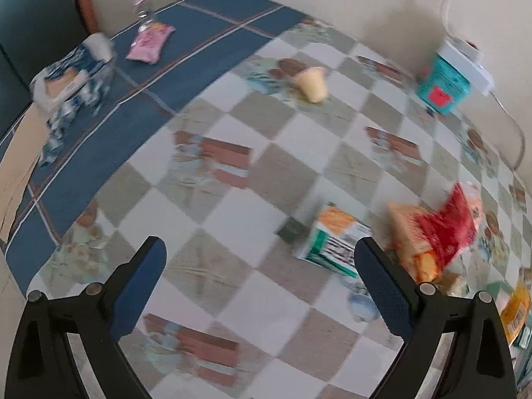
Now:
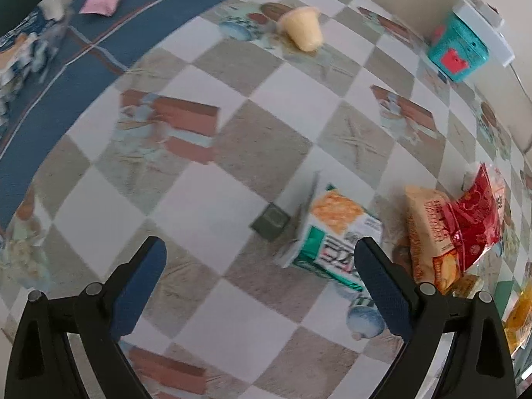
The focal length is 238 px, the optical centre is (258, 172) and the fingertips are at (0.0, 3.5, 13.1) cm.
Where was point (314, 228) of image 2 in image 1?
[320, 231]
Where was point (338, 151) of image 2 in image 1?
[338, 179]
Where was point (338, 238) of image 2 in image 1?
[337, 239]
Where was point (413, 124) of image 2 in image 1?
[399, 155]
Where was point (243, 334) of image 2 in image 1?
[269, 313]
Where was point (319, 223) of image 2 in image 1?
[323, 227]
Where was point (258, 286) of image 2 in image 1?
[281, 276]
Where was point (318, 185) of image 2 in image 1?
[323, 204]
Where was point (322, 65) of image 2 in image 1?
[326, 113]
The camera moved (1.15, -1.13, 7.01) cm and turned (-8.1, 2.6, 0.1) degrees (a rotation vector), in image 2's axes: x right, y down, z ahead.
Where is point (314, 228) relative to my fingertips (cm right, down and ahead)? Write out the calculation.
Match in image 1: (320, 231)
Lens distortion: small
Corrected for the turn = (320, 231) rotated by (8.1, -2.6, -0.1) degrees = (307, 196)
Disparity in y = 196 − 228 = -32 px
Pixels from centre = 196 − 172 = 24 px
Depth = (focal length × move down − pixels from centre × move ahead) ÷ disparity = (238 × (-1.13) − 24 × 7.01) ÷ (-32) = (-268.94 − 168.24) ÷ (-32) = -437.18 ÷ (-32) = 13.7 cm
Right of the camera ≈ 3.4 cm
Down from the camera ≈ 3.4 cm
Offset = (right, down, depth) − fingertips = (3.4, 3.4, 13.7) − (0.0, 3.5, 13.1) = (3.4, -0.1, 0.6) cm
Between the fingers? maybe
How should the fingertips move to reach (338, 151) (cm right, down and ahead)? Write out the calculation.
Match in image 1: (338, 179)
Lens distortion: small
Corrected for the turn = (338, 179) rotated by (8.1, -2.6, -0.1) degrees = (327, 145)
Disparity in x = 327 − 338 = -11 px
Pixels from centre = 327 − 258 = 69 px
Depth = (focal length × move right − pixels from centre × move ahead) ÷ disparity = (238 × 1.15 − 69 × 7.01) ÷ (-11) = (273.7 − 483.69) ÷ (-11) = -209.99 ÷ (-11) = 19.1 cm
Right of the camera ≈ 6.7 cm
Down from the camera ≈ -1.7 cm
Offset = (right, down, depth) − fingertips = (6.7, -1.7, 19.1) − (0.0, 3.5, 13.1) = (6.7, -5.2, 6.0) cm
Between the fingers? no
